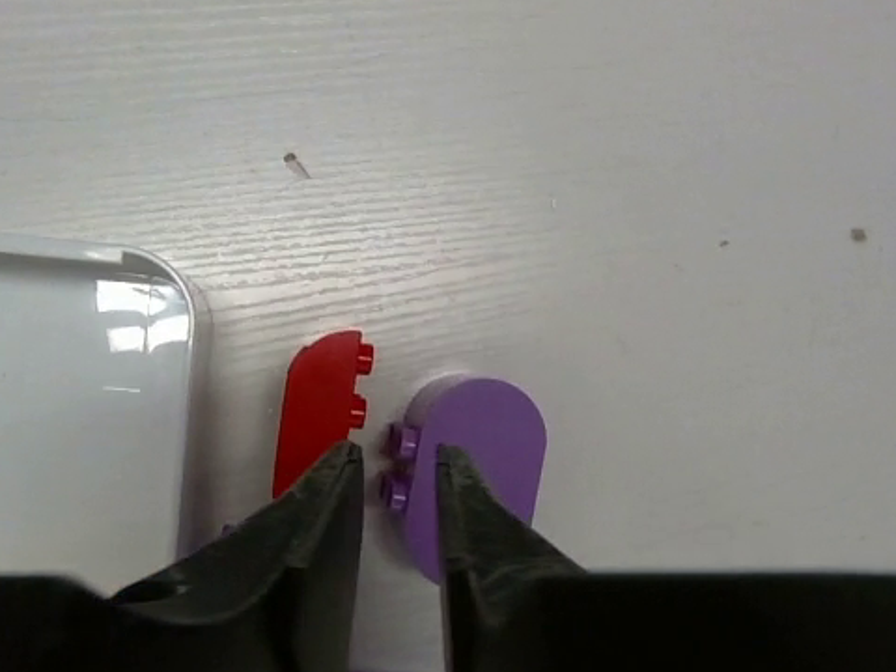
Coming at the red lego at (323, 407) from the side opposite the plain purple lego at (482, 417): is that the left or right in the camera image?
left

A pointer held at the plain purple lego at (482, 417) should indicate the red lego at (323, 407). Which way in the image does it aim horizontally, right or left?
left

